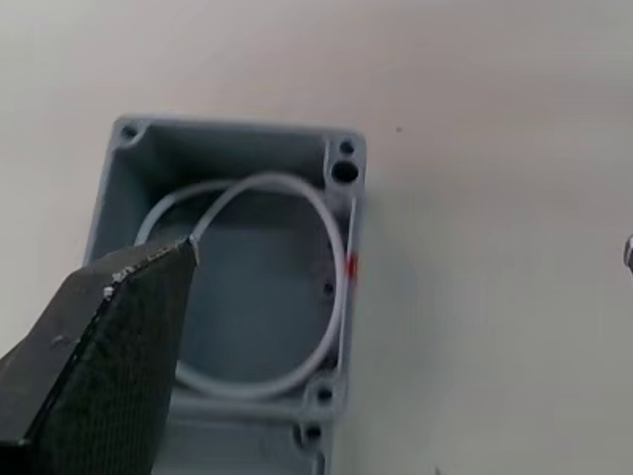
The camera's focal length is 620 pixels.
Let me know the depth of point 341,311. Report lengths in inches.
Approximately 7.0 in.

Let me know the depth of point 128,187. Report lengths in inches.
Approximately 7.6 in.

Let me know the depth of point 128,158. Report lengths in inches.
Approximately 7.4 in.

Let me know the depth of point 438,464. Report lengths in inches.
Approximately 7.1 in.

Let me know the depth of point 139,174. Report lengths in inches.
Approximately 7.7 in.

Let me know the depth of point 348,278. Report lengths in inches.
Approximately 7.1 in.

